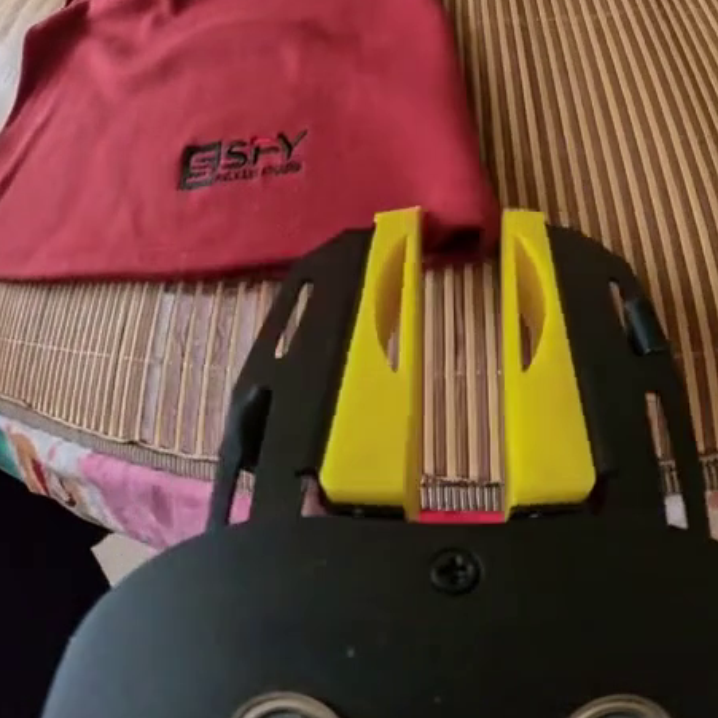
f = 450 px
* **the spot at (542, 188) depth (from camera):** 16 cm
* **depth to the spot at (59, 148):** 27 cm
* **the spot at (546, 177) vs the spot at (102, 319) closest:** the spot at (546, 177)
